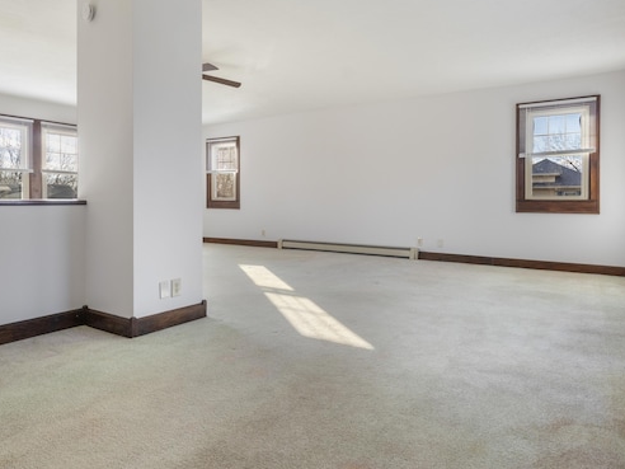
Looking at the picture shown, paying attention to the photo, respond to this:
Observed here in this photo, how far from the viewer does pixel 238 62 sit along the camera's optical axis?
5215 mm

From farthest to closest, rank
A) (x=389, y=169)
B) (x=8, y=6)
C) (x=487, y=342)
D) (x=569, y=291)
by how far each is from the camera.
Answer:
1. (x=389, y=169)
2. (x=569, y=291)
3. (x=8, y=6)
4. (x=487, y=342)

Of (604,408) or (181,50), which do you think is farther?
(181,50)

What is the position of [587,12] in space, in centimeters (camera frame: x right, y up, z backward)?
(240, 194, -365)

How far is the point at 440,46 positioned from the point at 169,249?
3.42 meters

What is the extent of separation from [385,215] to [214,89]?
332 centimetres

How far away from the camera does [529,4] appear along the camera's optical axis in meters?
3.52

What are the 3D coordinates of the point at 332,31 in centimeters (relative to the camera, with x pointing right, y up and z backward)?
(19, 196, -419)

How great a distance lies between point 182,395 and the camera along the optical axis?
7.16 ft

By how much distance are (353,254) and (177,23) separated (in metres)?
4.82

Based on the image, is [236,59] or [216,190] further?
[216,190]

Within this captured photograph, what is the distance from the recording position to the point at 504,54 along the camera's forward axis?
4733 millimetres

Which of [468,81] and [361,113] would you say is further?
[361,113]

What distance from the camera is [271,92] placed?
6.62m

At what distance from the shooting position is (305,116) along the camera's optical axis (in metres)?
8.13

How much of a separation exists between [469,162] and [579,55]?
2040 millimetres

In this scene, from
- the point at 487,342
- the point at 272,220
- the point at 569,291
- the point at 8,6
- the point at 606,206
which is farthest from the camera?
the point at 272,220

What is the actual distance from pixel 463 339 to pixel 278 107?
5857mm

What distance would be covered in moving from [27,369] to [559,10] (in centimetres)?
471

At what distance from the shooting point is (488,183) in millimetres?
6284

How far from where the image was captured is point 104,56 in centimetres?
325

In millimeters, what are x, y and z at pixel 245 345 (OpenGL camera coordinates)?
(-430, -718, -2918)

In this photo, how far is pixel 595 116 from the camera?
5419mm
